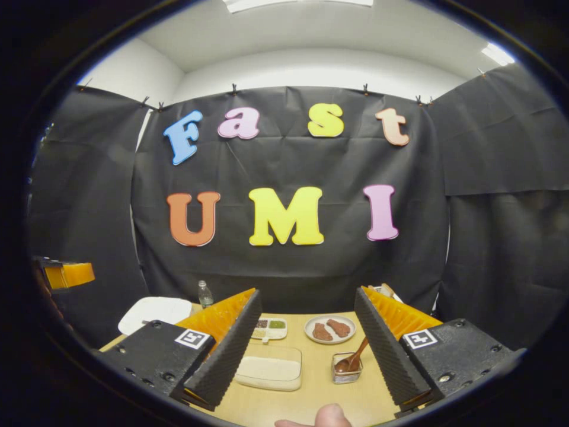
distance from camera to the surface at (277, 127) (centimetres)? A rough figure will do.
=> The z-distance from the camera to the surface at (277, 127) is 92cm.
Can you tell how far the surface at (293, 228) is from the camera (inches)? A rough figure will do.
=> The surface at (293, 228) sits 35in from the camera.
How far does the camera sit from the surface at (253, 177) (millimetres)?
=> In camera coordinates, the surface at (253, 177) has a depth of 901mm.
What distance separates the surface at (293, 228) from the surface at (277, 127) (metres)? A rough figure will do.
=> The surface at (293, 228) and the surface at (277, 127) sit about 0.60m from each other.
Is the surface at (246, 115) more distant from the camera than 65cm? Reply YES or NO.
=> YES.
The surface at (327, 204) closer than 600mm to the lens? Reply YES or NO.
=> NO.
